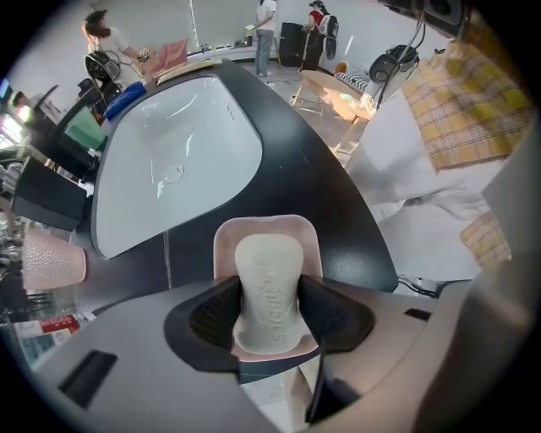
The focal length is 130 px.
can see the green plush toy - false
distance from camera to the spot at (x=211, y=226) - 12.6cm
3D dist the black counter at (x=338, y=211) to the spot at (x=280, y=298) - 10.8cm
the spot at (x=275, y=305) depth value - 8.1cm
